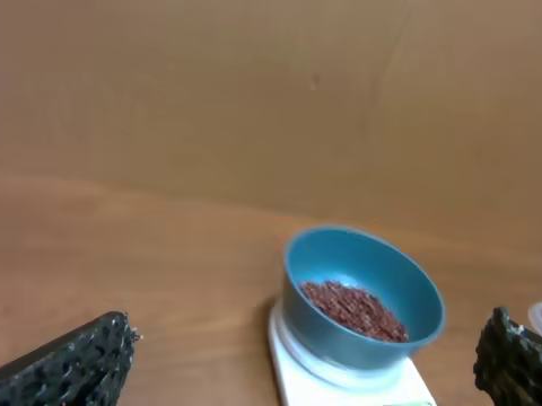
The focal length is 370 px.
Q: The distance from the gripper fingertips to the white scale near 316,384 is what (m)? Answer in JSON.
A: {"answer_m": 0.275}
Q: The distance from the gripper fingertips to the blue bowl near 339,254 is what (m)? Answer in JSON.
A: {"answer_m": 0.353}
